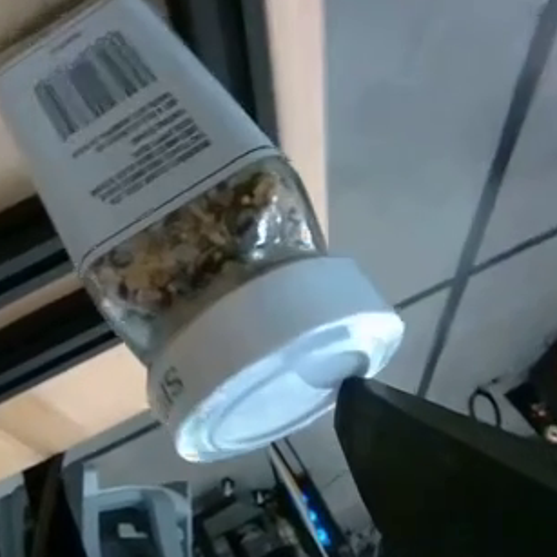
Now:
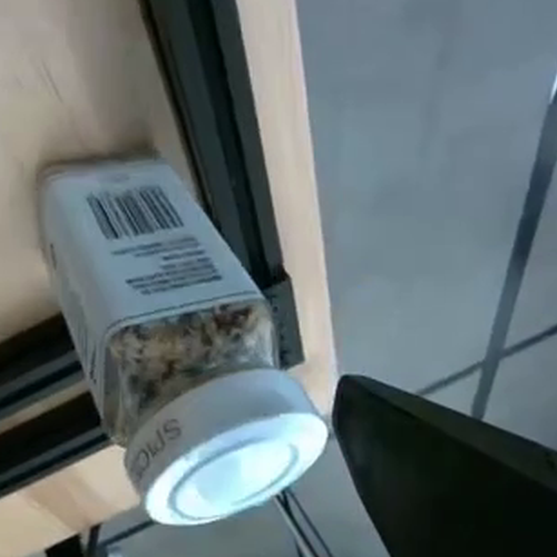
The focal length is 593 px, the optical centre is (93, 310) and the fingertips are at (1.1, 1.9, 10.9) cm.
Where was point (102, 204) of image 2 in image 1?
[53, 89]
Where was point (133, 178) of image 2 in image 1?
[86, 31]
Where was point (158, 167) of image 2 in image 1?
out of view
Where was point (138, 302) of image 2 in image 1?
[109, 217]
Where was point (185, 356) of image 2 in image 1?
[181, 273]
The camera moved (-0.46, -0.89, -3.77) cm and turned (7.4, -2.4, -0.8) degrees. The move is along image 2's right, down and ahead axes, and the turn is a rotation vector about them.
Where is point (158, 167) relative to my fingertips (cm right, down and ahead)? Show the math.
Match in image 1: out of view, so can't triangulate
Estimated depth: about 18.5 cm
Right of the camera = (x - centre x) * depth / focal length = (158 - 93) * 18.5 / 593 = 2.0 cm
Down from the camera = (y - centre y) * depth / focal length = (167 - 310) * 18.5 / 593 = -4.5 cm
Offset = (right, down, depth) - fingertips = (2.0, -4.5, 18.5) - (1.1, 1.9, 10.9) = (0.9, -6.4, 7.6) cm
If I closed now, would that point be between the fingertips? no
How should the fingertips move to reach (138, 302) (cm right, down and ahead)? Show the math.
Match in image 1: (109, 217)
Lens distortion: small
Corrected for the turn = (109, 217) rotated by (-7.4, 2.4, 0.8) degrees = (134, 295)
Shift in y = 295 - 302 = -7 px, too small to triangulate
Estimated depth: about 14.9 cm
Right of the camera = (x - centre x) * depth / focal length = (138 - 93) * 14.9 / 593 = 1.1 cm
Down from the camera = (y - centre y) * depth / focal length = (302 - 310) * 14.9 / 593 = -0.2 cm
Offset = (right, down, depth) - fingertips = (1.1, -0.2, 14.9) - (1.1, 1.9, 10.9) = (0.0, -2.1, 4.0) cm
If I closed now, would that point be between the fingertips? no
